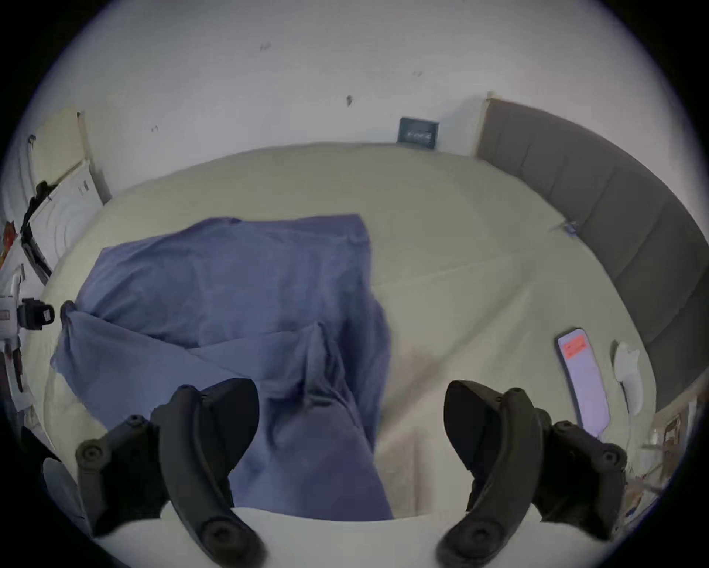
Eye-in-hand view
Kindly provide the distance between the point at column 316, row 240 and the point at column 219, row 330. (in m) Reply in plain English.
About 0.164 m.

Order the point at column 219, row 330 and the point at column 213, row 243 by distance to the camera: which is closest? Reply in plain English.
Should be the point at column 219, row 330.

Need to know the nearer one: the point at column 360, row 307 or the point at column 426, row 111. Reply in plain English.
The nearer one is the point at column 360, row 307.

Distance of the point at column 316, row 240 from the lens? (in m) Reply in plain English.
I'd say 0.255 m.

What is the Euclidean distance between the point at column 513, row 341 and the point at column 341, row 128? (in m) Reply in plain English.
They're about 0.934 m apart.

Is the point at column 341, row 128 nearer than 0.3 m to the camera or not? Return a boolean.
False

please estimate depth for the point at column 513, row 341
(in m) Reply in plain English.
I'd say 0.191 m.

what is distance between the point at column 360, row 307 and the point at column 213, row 243
(in m) Reply in plain English.
Roughly 0.228 m.

